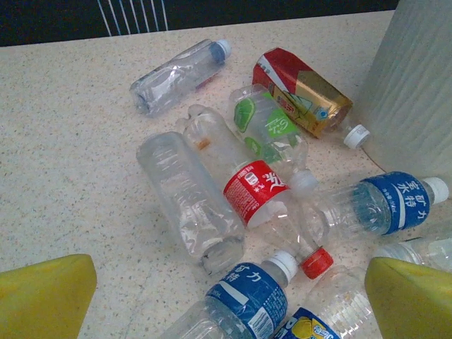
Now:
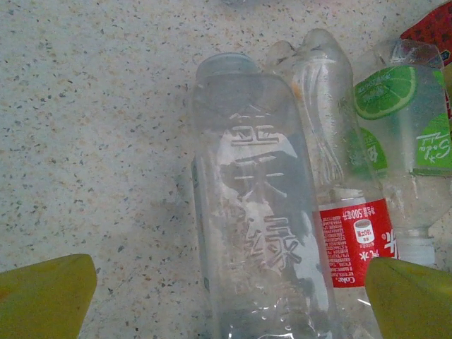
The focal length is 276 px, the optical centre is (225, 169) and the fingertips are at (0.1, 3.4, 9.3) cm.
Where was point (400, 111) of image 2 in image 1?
[251, 119]
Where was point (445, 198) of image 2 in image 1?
[298, 146]
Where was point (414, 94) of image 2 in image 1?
[254, 108]
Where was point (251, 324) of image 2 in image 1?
[191, 228]
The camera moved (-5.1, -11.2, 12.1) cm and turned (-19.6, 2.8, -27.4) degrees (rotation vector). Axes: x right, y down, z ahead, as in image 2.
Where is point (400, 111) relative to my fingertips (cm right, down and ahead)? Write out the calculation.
In image 1: (251, 119)
Lens distortion: small
Without the rotation = (251, 119) rotated by (19.6, -2.8, 27.4) degrees = (287, 33)
Parallax in x = 287 - 400 = -113 px
Pixels from centre = 287 - 225 = 62 px
Depth = (focal length * move right - pixels from centre * move ahead) / parallax = (276 * (-5.1) - 62 * 12.1) / (-113) = (-1407.6 - 750.2) / (-113) = -2157.8 / (-113) = 19.1 cm
Right of the camera = (x - centre x) * depth / focal length = (400 - 225) * 19.1 / 276 = 12.1 cm
Down from the camera = (y - centre y) * depth / focal length = (111 - 169) * 19.1 / 276 = -4.0 cm
Offset = (right, down, depth) - fingertips = (12.1, -4.0, 19.1) - (0.1, 3.4, 9.3) = (12.0, -7.4, 9.8) cm
Between the fingers? no
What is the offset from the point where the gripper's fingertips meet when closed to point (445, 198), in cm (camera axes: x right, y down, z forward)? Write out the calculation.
In image 1: (298, 146)
Lens distortion: small
Without the rotation = (298, 146) rotated by (19.6, -2.8, 27.4) degrees = (314, 86)
Parallax in x = 314 - 445 = -131 px
Pixels from centre = 314 - 225 = 89 px
Depth = (focal length * move right - pixels from centre * move ahead) / parallax = (276 * (-5.1) - 89 * 12.1) / (-131) = (-1407.6 - 1076.9) / (-131) = -2484.5 / (-131) = 19.0 cm
Right of the camera ≈ 15.3 cm
Down from the camera ≈ 2.1 cm
Offset = (right, down, depth) - fingertips = (15.3, 2.1, 19.0) - (0.1, 3.4, 9.3) = (15.2, -1.3, 9.7) cm
Between the fingers? no
